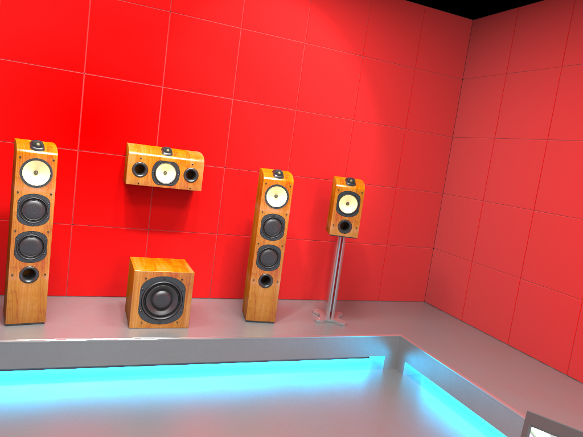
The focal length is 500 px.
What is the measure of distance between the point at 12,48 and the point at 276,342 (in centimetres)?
245

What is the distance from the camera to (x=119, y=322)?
3109 mm

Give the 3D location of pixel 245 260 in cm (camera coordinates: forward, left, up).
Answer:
(390, 36, -33)

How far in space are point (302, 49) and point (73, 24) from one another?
5.17 feet

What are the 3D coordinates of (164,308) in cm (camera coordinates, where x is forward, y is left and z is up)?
(310, 78, -55)

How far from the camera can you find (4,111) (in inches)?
124

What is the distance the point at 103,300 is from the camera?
348cm

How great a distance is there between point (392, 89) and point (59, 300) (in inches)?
117

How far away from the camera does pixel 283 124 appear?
383 cm

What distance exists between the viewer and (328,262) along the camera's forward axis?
13.7 ft

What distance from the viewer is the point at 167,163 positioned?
3.33 metres

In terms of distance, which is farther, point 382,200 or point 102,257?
point 382,200

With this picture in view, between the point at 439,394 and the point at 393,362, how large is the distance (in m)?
0.40

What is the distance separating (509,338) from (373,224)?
1354 mm

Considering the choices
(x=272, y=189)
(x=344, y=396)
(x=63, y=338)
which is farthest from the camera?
(x=272, y=189)

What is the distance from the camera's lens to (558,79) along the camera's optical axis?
347 cm

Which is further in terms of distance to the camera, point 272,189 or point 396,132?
point 396,132

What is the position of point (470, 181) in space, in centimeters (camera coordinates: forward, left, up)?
(418, -148, 30)

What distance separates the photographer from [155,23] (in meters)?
3.38

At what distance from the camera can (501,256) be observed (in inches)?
150

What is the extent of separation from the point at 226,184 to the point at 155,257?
738 mm

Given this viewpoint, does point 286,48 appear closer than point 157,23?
No

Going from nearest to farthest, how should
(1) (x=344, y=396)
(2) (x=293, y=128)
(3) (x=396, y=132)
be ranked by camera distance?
1. (1) (x=344, y=396)
2. (2) (x=293, y=128)
3. (3) (x=396, y=132)
